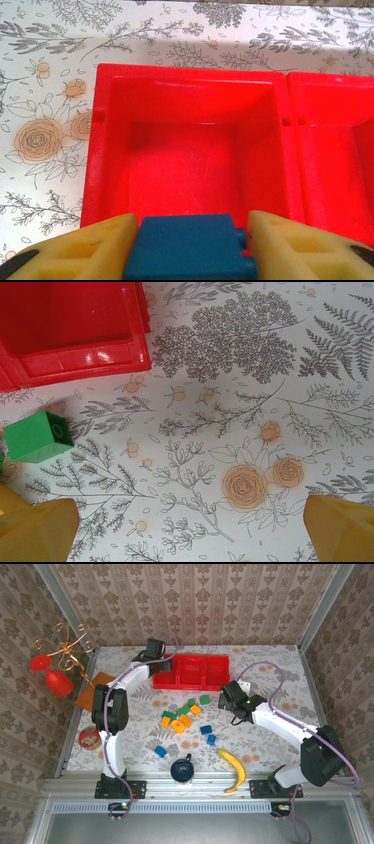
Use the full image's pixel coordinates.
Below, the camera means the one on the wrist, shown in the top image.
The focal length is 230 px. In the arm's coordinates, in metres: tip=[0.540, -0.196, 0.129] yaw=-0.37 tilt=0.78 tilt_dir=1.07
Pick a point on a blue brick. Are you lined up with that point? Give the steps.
Blue brick: at (190, 245)
Going straight down, the gripper lands at: (193, 223)
Error right in the image ≈ -0.003 m
Error up in the image ≈ -0.006 m
Image right, in the arm's axes = (cos(yaw), sin(yaw)) = (cos(-0.37), sin(-0.37)) = (0.932, -0.362)
Image up, in the arm's axes = (-sin(yaw), cos(yaw)) = (0.362, 0.932)
Move = error right * image right + error up * image up = -0.003 * (0.932, -0.362) + (-0.006) * (0.362, 0.932) = (-0.005, -0.005) m
New position = tip + move = (0.540, -0.196) + (-0.005, -0.005) = (0.535, -0.201) m
Length of the move = sqrt((-0.005)^2 + (-0.005)^2) = 0.007 m
Lined up (within 0.02 m)? 0.007 < 0.02, so yes
